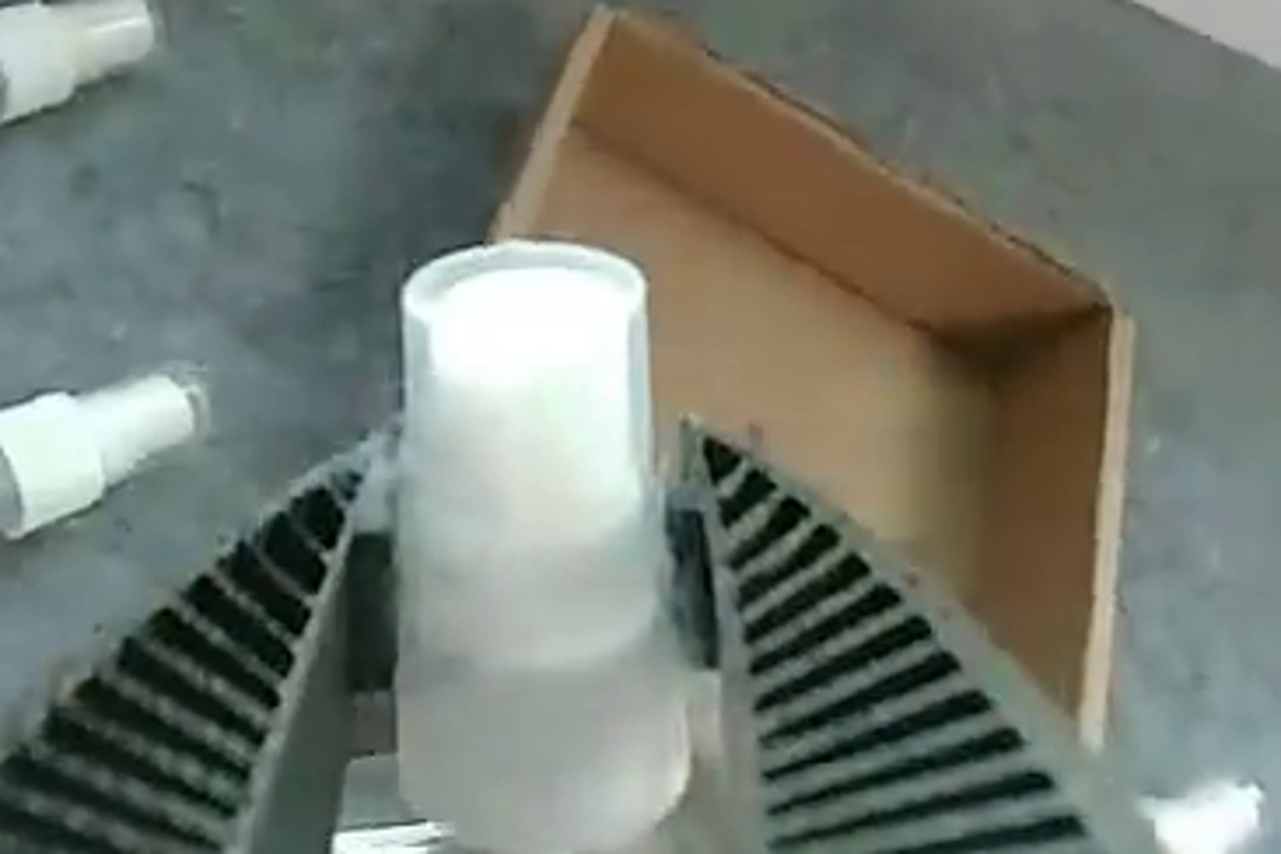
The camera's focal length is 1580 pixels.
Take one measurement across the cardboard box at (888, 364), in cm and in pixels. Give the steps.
True span ≈ 15.7 cm
Endpoints: (542, 116), (1119, 531)
Span in pixels = √((1119 - 542)² + (531 - 116)²) = 711 px
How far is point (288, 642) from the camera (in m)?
0.11
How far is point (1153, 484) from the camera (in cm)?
42.2
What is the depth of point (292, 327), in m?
0.34
